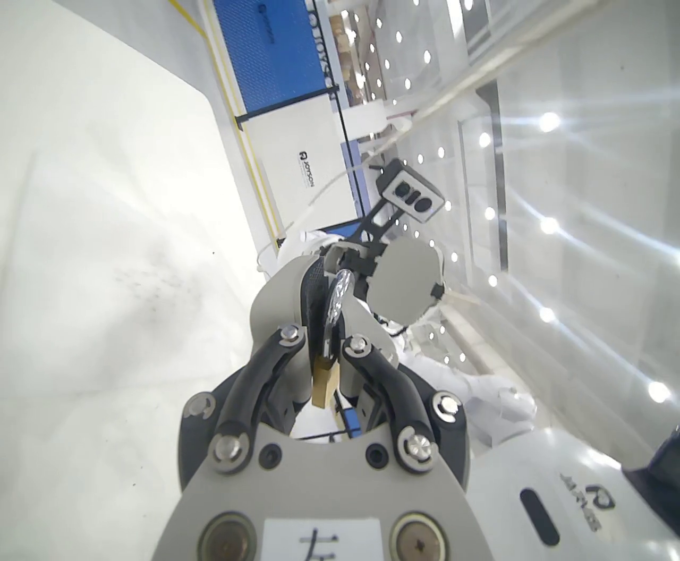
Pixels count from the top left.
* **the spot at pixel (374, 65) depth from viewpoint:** 6.42 meters.
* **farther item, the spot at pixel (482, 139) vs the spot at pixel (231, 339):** The spot at pixel (482, 139).
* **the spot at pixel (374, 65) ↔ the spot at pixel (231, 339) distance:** 8.39 meters.
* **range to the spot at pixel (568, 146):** 3.73 meters.
